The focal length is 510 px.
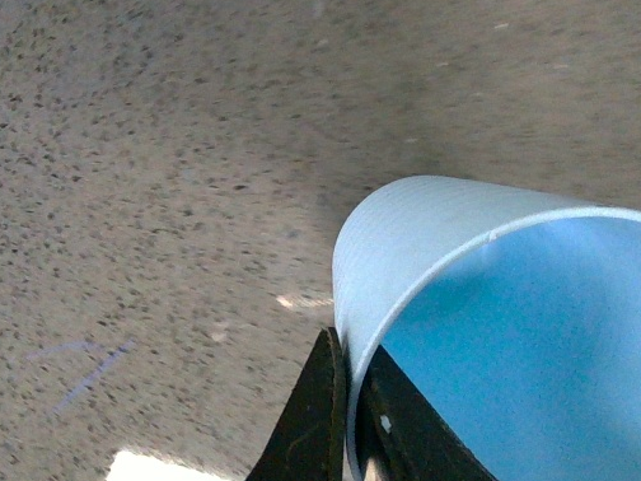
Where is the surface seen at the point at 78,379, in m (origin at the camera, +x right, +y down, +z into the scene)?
(-0.090, 0.052, 0.183)

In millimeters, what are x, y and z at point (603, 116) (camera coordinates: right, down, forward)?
(119, -52, 218)

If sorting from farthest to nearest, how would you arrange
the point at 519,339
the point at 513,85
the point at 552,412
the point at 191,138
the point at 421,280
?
the point at 513,85, the point at 191,138, the point at 519,339, the point at 552,412, the point at 421,280

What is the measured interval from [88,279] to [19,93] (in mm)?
69

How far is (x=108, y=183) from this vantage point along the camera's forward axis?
18.0 centimetres

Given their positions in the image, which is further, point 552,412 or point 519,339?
point 519,339

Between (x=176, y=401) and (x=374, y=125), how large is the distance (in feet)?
0.43

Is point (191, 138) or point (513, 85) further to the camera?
point (513, 85)

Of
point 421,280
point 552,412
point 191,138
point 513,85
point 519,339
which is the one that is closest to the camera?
point 421,280

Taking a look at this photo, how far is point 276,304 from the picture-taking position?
0.643 feet

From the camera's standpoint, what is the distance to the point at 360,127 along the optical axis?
0.646 ft

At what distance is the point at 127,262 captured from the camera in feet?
0.60

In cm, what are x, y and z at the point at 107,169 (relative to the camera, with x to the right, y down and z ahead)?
(-7.7, -2.5, 17.9)

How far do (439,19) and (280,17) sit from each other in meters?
0.06

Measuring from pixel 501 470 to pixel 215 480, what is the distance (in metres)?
0.12

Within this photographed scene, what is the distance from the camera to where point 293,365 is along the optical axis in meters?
0.20

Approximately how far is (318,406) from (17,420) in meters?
0.16

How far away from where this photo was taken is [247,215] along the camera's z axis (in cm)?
19.1

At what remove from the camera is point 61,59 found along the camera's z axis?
0.567 ft

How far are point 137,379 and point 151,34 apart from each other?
0.416 feet

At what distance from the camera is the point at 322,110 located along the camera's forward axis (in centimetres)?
19.3

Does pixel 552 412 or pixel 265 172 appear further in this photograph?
pixel 265 172

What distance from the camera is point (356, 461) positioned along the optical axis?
0.292 ft
